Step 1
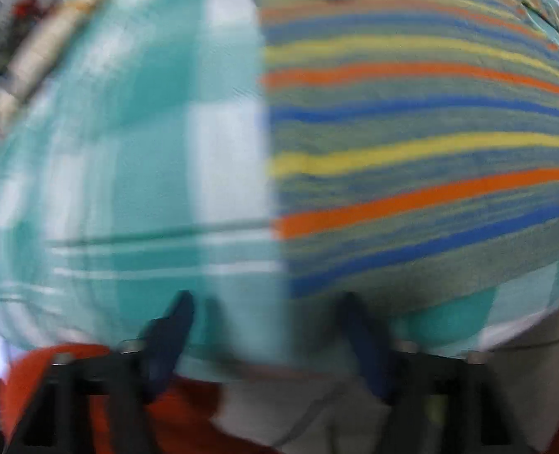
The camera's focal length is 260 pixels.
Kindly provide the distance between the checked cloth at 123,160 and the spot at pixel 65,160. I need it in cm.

8.4 centimeters

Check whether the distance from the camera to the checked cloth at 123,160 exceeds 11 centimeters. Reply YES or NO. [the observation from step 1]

YES

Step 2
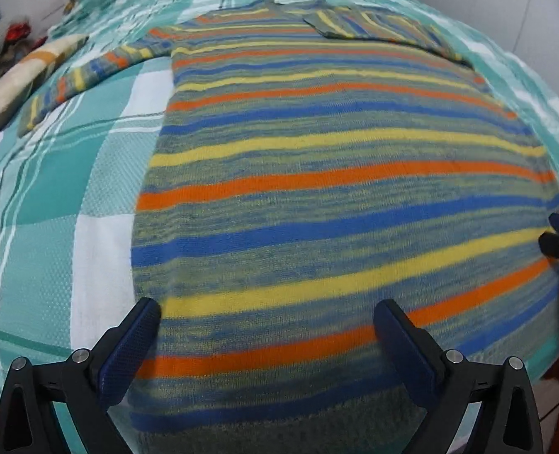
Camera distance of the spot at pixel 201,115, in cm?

15.2 centimeters

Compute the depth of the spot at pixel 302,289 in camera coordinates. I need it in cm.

10.3 centimeters

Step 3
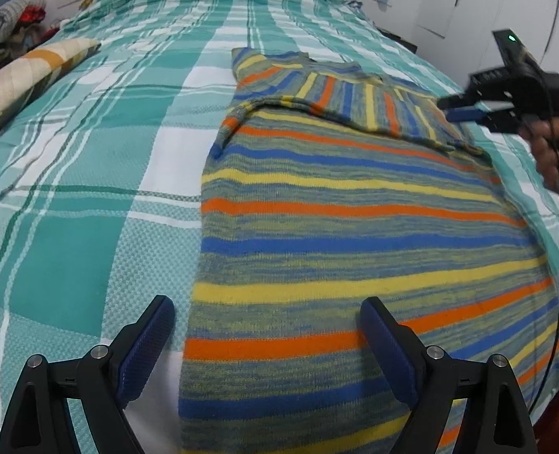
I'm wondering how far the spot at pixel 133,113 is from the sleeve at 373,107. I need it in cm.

26.4 centimeters

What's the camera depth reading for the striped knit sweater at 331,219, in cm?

15.8 centimeters

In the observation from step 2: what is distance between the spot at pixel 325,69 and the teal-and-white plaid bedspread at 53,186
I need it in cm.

22.9 centimeters

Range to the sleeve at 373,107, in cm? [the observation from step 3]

27.0 centimeters

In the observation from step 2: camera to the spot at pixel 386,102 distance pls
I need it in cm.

15.8 centimeters

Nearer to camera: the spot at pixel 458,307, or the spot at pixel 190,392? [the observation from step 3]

the spot at pixel 190,392

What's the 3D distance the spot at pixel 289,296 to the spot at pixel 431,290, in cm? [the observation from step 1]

8.1 centimeters

